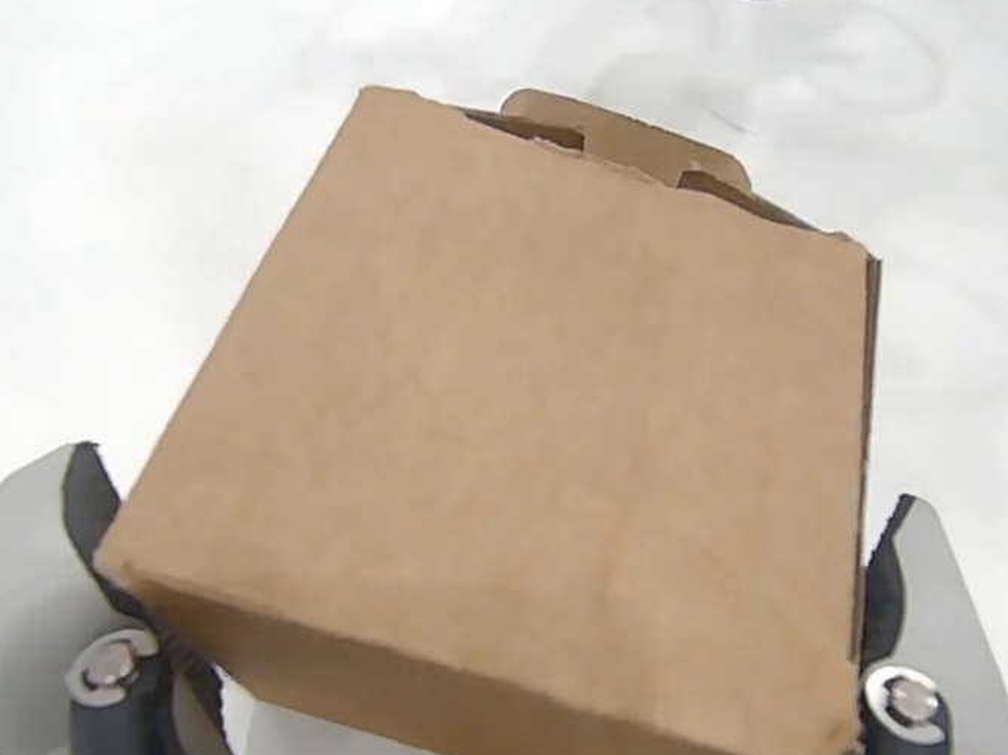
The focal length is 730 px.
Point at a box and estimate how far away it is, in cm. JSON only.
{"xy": [503, 475], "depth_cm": 8.1}
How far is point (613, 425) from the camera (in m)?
0.086
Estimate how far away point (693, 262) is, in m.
0.098
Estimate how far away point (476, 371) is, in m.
0.087
